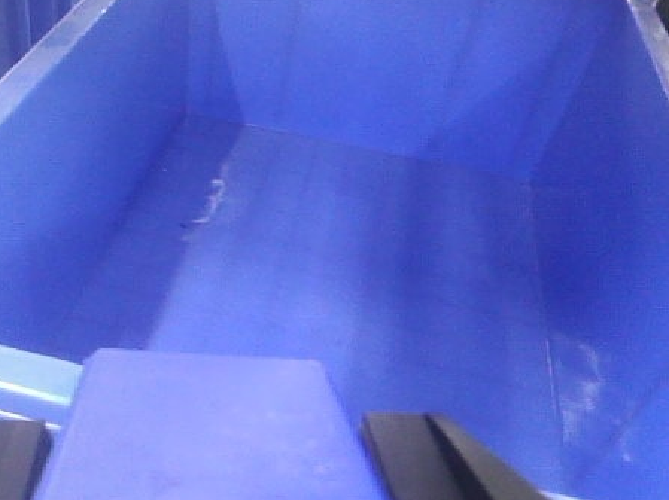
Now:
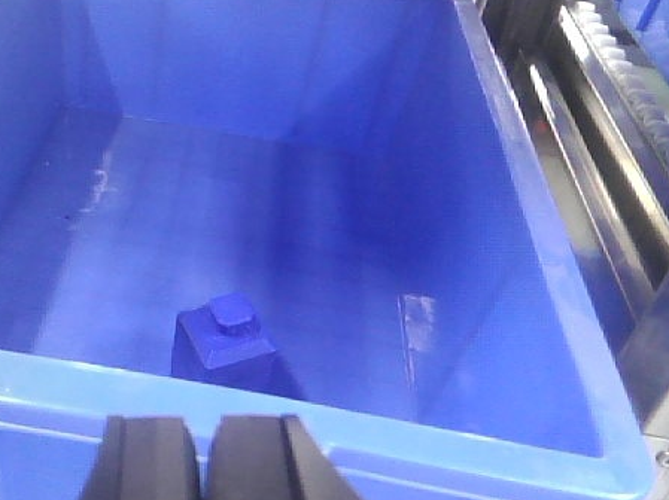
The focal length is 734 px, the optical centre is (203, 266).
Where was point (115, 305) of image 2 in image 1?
[228, 324]
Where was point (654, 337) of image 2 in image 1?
out of view
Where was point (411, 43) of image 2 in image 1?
[575, 54]
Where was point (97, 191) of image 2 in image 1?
[214, 201]
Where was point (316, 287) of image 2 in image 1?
[451, 320]
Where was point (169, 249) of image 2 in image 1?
[287, 267]
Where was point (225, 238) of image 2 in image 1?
[350, 259]
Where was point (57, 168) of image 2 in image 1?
[174, 176]
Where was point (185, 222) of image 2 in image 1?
[306, 239]
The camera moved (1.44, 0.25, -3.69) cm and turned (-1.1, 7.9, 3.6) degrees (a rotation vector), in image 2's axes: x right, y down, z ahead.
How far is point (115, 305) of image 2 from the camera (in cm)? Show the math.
In image 1: (228, 324)
Lens distortion: small
With the camera's turn undone = (228, 324) rotated by (1.1, -7.9, -3.6) degrees = (130, 312)
Parallax in x = 130 - 115 = 15 px
Pixels from centre = 130 - 203 = -73 px
Depth = (focal length · move right - pixels from centre · move ahead) / parallax = (734 · 1.44 - (-73) · (-3.69)) / 15 = (1056.96 - 269.37) / 15 = 787.59 / 15 = 52.5 cm
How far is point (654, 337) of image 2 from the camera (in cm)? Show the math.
In image 1: out of view, so can't triangulate
Depth ≈ 41.3 cm
